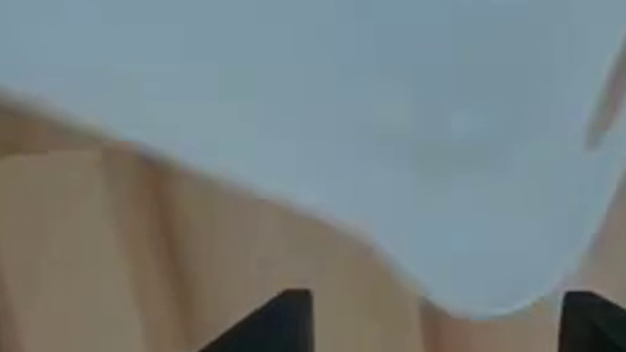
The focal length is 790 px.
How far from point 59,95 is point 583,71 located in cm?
15.5

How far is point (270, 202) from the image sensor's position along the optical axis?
0.793 feet

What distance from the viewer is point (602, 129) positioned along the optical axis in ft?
0.738

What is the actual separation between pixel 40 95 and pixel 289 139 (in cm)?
7.6

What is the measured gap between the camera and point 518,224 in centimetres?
23.4

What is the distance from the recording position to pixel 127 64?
9.33 inches

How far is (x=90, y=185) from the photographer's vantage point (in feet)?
0.810

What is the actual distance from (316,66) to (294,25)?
13 mm

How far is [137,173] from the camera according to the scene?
0.244 m

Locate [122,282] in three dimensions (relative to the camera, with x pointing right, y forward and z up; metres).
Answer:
(-0.059, 0.253, -0.034)

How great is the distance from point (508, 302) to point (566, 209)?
34mm

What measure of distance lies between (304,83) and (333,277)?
0.061 m

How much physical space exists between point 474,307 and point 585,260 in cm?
3.7

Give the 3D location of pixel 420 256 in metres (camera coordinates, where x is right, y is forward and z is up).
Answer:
(0.034, 0.240, -0.025)

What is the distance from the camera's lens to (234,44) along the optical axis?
23.2 cm

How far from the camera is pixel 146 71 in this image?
0.237 meters

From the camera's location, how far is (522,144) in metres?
0.229

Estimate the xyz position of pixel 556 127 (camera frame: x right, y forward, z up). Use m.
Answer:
(0.072, 0.226, 0.014)
